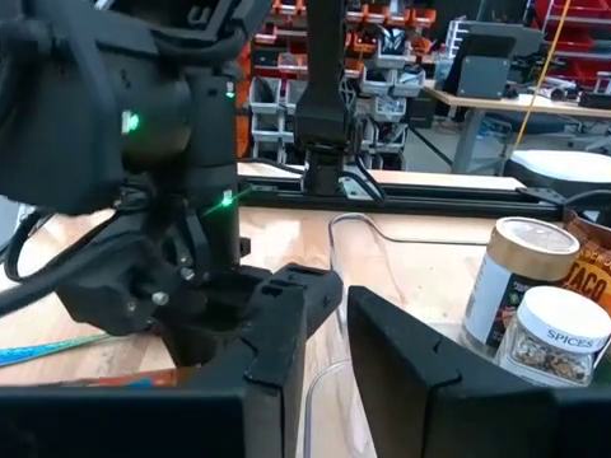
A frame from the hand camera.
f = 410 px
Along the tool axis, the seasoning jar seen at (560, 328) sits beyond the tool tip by 9.5 cm.
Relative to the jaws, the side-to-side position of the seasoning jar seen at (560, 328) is 14.1 cm to the right.
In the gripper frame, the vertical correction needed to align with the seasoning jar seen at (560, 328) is 7.3 cm down.
